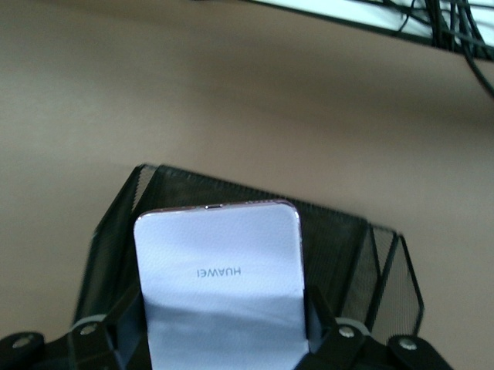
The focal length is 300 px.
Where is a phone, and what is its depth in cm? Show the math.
Position in the image: (220, 265)
Edges: (143, 294), (303, 283)
Size in the image = √((303 - 143)² + (294 - 283)²) = 160 px
Real size ≈ 7.6 cm
Distance from the camera = focal length × real size / size in the image = 300 × 7.6 / 160 = 14.2 cm
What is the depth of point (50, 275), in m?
0.319
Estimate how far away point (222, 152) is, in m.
0.326
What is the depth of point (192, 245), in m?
0.139
